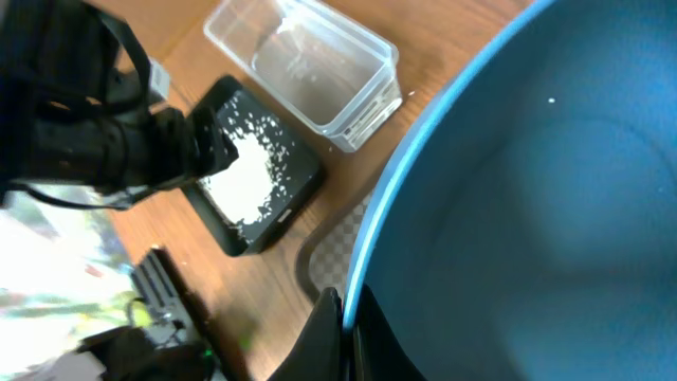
Range to the surface at column 492, row 255 (m)? Digits only. -> 0.124
What is the distance between the camera and the surface at column 282, row 44 (m)? Digits only. -> 0.593
Work out how far the surface at column 295, row 238 is from the camera's viewpoint. Report lengths in m. Digits only. -> 0.478
For the surface at column 222, row 283 and the surface at column 233, row 97, whose distance to the camera is larger? -> surface at column 233, row 97
Find the depth of the surface at column 303, row 289. Report lengths in m. Digits only. -> 0.450
